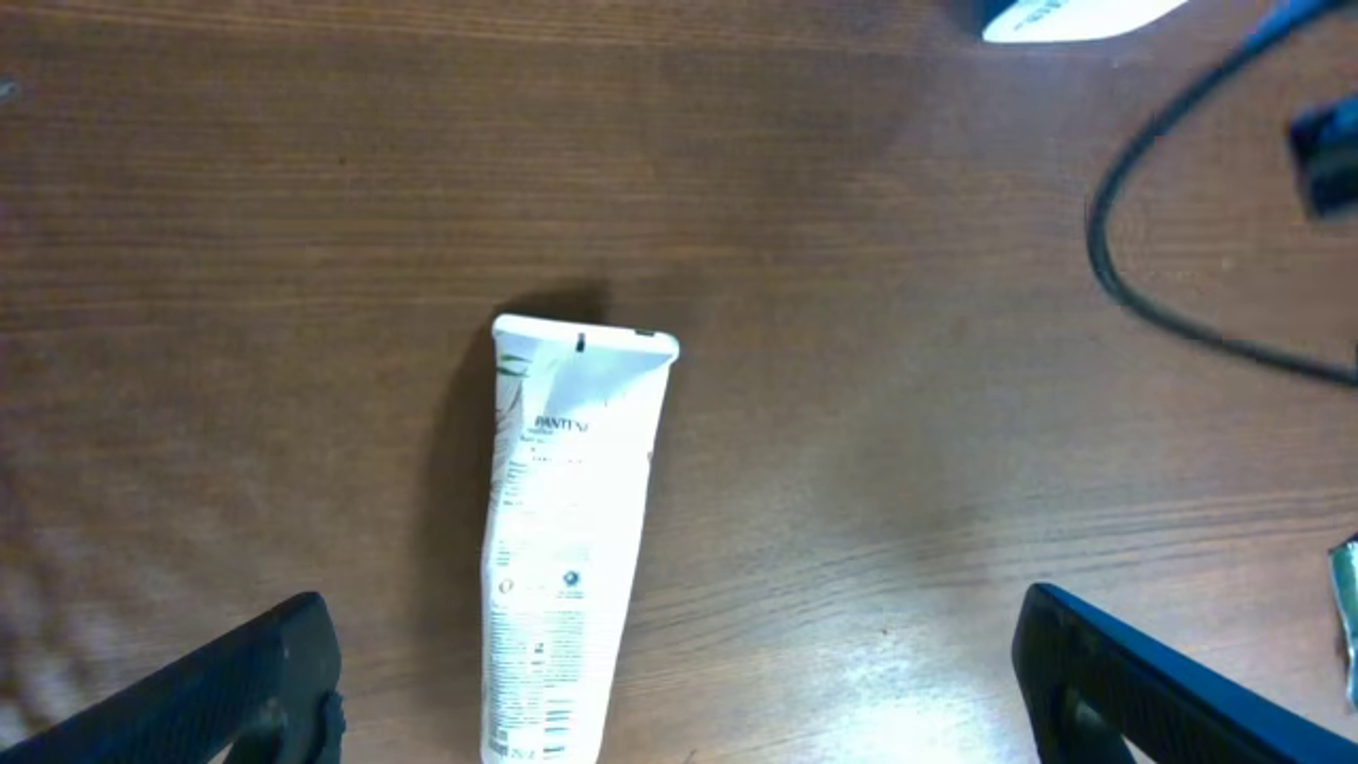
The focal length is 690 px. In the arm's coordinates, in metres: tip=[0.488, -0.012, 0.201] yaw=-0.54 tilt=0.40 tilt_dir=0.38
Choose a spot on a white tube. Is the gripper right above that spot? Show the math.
White tube: at (582, 372)
Where the gripper would land: (562, 408)
Gap right in the picture ≈ 0.008 m
Gap up in the picture ≈ 0.013 m
Picture right, in the arm's axes = (cos(yaw), sin(yaw)) = (cos(-0.54), sin(-0.54)) = (0.858, -0.514)
Picture up, in the arm's axes = (-sin(yaw), cos(yaw)) = (0.514, 0.858)
Move = gap right × picture right + gap up × picture up = 0.008 × (0.858, -0.514) + 0.013 × (0.514, 0.858) = (0.014, 0.007) m
New position = tip + move = (0.488, -0.012) + (0.014, 0.007) = (0.502, -0.005) m
Distance to move = √(0.014² + 0.007²) = 0.016 m
Lined up (within 0.02 m)? 0.016 < 0.02, so yes
